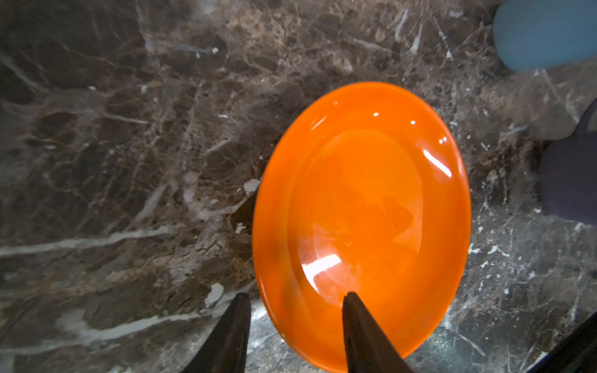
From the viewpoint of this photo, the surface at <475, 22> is 0.175 m away.
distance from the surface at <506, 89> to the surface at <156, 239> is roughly 0.294 m
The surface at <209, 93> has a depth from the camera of 0.111 m.
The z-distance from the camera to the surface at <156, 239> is 0.105 m.
